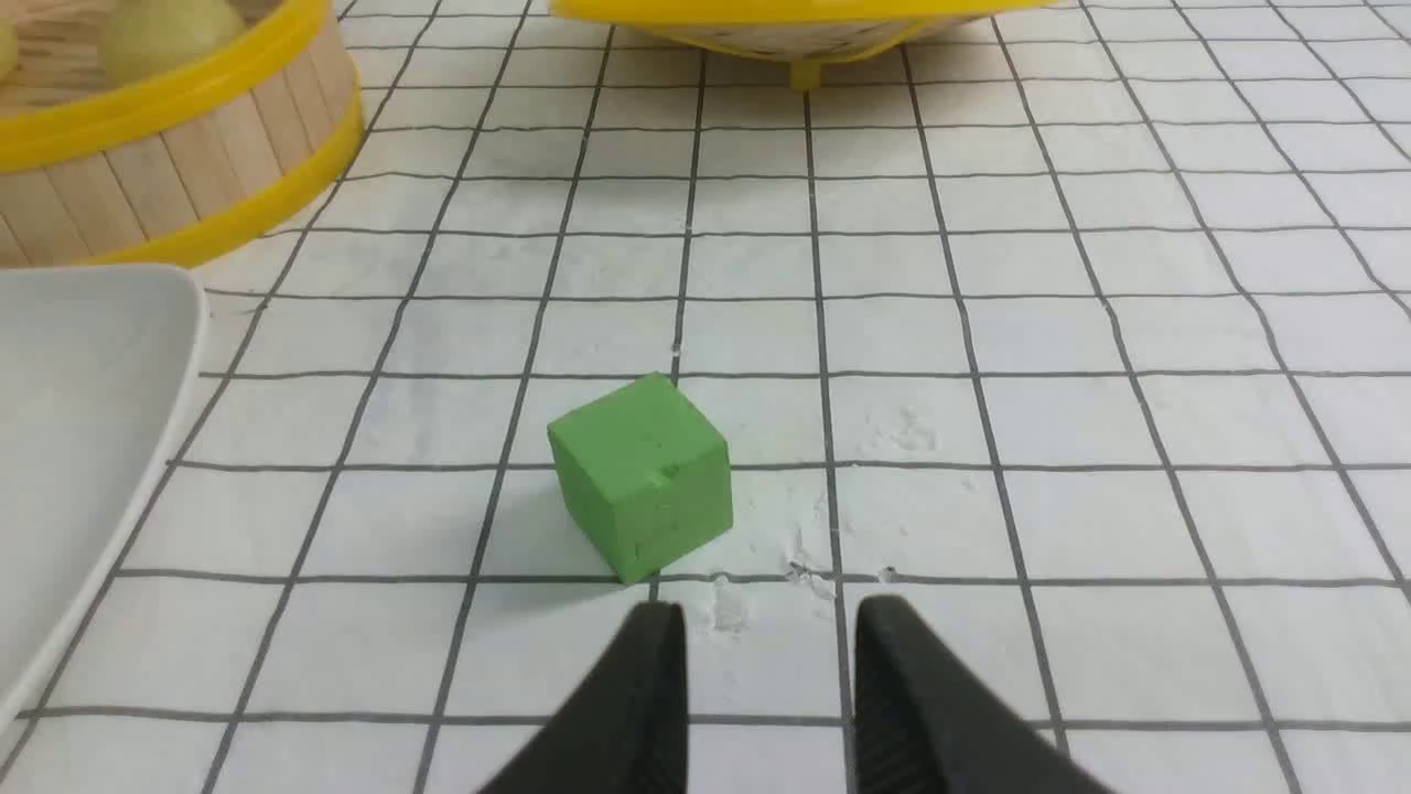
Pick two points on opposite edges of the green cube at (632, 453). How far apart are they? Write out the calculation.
Real size ≈ 4.7 cm
Edges: (599, 397), (692, 552)
Size in pixels = sqrt((692 - 599)^2 + (552 - 397)^2) = 181 px
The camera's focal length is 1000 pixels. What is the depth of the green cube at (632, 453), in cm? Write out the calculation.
Depth = focal length * real size / size in pixels = 1000 * 4.7 / 181 = 26.0 cm
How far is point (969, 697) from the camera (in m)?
0.09
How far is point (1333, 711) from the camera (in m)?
0.23
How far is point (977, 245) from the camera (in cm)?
35.9
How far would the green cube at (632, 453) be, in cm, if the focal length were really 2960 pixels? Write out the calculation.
Depth = focal length * real size / size in pixels = 2960 * 4.7 / 181 = 76.9 cm
